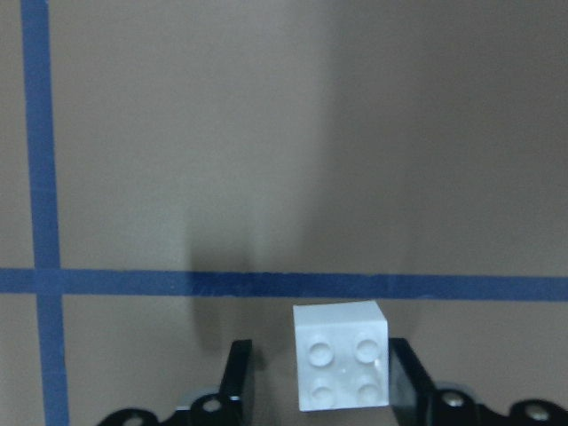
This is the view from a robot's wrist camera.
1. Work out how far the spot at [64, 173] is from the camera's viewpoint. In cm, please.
15.4 centimeters from the camera.
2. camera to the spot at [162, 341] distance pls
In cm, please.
16.2 centimeters, roughly.
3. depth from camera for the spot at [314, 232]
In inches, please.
Roughly 6.2 inches.
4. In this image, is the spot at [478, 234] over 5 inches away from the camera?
Yes
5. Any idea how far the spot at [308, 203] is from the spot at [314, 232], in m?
I get 0.011 meters.
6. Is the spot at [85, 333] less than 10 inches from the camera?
Yes
